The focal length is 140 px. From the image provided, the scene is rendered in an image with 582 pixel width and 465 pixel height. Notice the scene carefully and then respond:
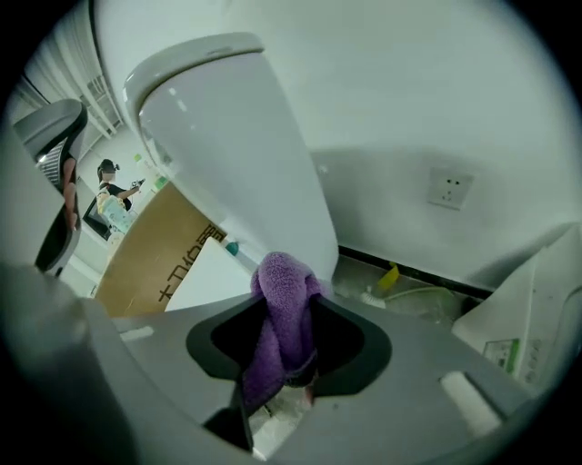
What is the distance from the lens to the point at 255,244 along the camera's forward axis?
0.509 feet

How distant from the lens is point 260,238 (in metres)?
0.146

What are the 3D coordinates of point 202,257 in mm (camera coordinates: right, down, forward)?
(-277, 92, 383)

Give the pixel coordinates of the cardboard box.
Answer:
(159,263)

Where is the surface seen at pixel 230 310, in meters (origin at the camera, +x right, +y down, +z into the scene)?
(-0.033, 0.045, 0.066)

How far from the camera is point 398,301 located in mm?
426

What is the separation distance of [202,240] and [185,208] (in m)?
0.123

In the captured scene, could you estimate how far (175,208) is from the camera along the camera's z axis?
1.148ft

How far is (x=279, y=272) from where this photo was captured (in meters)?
0.090

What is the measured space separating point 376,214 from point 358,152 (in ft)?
0.610

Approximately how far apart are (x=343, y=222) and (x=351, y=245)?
146 mm

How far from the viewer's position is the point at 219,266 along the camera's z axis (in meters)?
0.314

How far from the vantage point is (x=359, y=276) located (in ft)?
1.844

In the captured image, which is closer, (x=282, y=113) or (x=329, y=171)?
(x=282, y=113)

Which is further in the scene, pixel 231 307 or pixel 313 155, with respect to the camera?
pixel 313 155

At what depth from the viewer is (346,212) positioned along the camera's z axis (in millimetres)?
418

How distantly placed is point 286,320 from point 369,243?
0.483 m

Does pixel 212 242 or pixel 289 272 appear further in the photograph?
pixel 212 242
